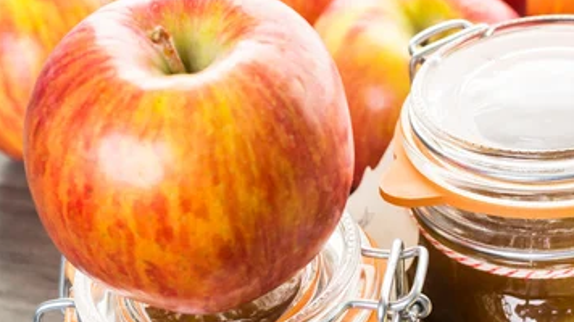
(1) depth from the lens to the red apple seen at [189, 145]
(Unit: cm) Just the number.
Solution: 40.5
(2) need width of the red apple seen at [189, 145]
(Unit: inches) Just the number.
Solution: 3.1
